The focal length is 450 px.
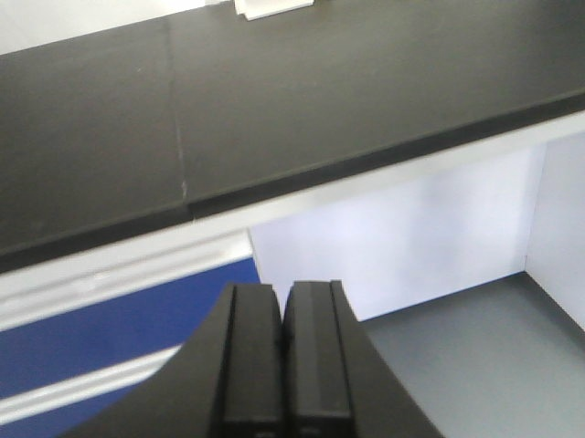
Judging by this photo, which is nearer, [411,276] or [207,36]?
[207,36]

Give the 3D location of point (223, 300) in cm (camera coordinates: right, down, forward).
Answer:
(-1.5, 2.7, 11.9)

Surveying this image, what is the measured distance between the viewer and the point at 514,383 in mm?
975

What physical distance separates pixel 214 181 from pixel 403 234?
722 millimetres

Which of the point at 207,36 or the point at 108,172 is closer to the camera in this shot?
the point at 108,172

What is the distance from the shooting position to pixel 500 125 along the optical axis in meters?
0.430

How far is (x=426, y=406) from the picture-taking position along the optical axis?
3.228 feet

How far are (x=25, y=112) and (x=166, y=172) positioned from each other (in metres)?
0.344

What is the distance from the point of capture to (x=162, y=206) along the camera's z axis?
402 mm

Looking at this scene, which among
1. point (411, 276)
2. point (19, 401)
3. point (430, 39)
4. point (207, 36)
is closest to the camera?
point (19, 401)

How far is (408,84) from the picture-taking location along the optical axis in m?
0.509

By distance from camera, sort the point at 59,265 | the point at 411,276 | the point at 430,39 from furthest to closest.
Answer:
the point at 411,276
the point at 430,39
the point at 59,265

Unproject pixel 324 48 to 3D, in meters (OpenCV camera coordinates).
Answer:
(0.062, -0.216, 0.650)

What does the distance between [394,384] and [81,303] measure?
436 mm

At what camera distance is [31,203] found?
17.57 inches

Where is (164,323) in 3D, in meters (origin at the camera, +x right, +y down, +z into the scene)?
(-0.127, 0.136, 0.492)

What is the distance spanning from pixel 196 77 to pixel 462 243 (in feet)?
2.557

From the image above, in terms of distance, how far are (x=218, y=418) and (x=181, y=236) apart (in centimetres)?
35.3

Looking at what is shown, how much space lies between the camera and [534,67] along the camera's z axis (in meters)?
0.485

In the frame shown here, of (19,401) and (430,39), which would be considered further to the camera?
(430,39)

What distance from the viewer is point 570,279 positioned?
1.036 m

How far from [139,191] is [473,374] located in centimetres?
89.8

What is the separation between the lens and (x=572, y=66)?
0.473 m
